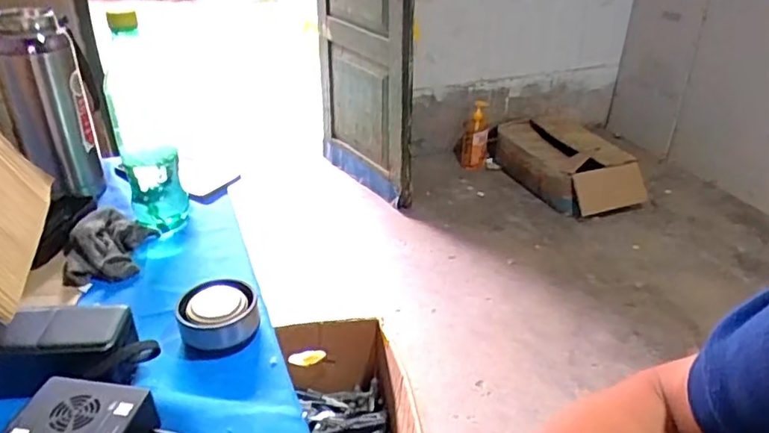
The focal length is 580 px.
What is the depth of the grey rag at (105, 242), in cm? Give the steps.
Edges: (69, 233), (158, 233)
Physical span ≈ 9.3 cm
Span in the image = 158 - 69 = 89 px
Distance from the camera = focal length × physical span / span in the image = 580 × 9.3 / 89 = 60.6 cm
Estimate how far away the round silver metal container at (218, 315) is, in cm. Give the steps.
Edges: (175, 315), (260, 315)
Physical span ≈ 7.3 cm
Span in the image = 260 - 175 = 85 px
Distance from the camera = focal length × physical span / span in the image = 580 × 7.3 / 85 = 49.8 cm
